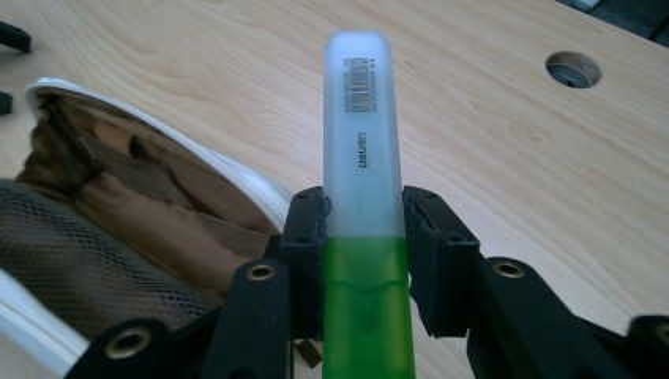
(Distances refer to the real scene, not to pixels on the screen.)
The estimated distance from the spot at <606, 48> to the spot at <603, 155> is 0.134 metres.
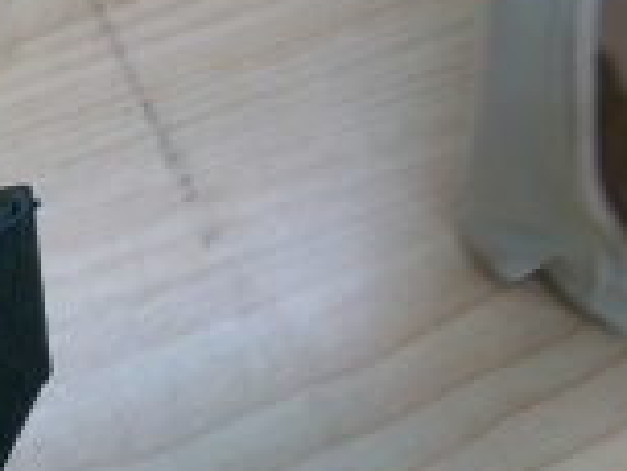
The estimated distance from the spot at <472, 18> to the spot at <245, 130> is 0.066 metres.
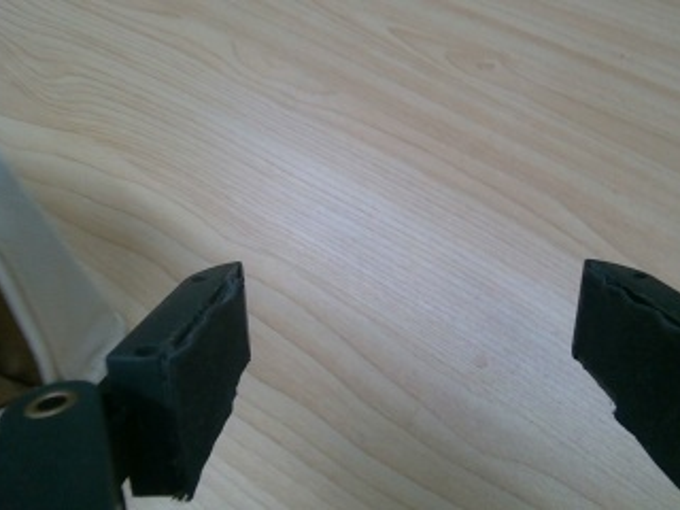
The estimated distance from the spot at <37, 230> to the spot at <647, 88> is 0.279 metres.
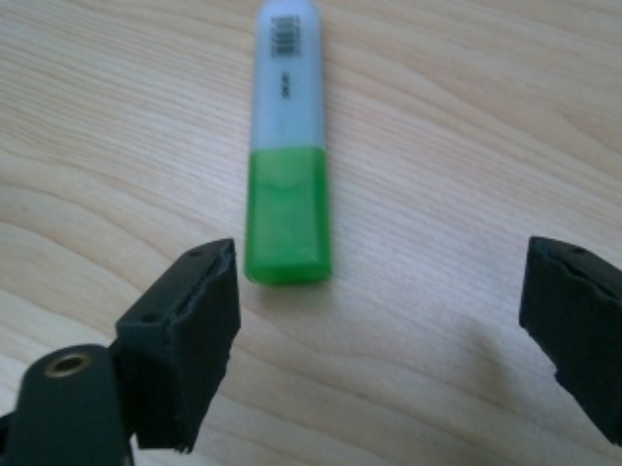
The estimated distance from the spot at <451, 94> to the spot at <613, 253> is 0.079 metres.
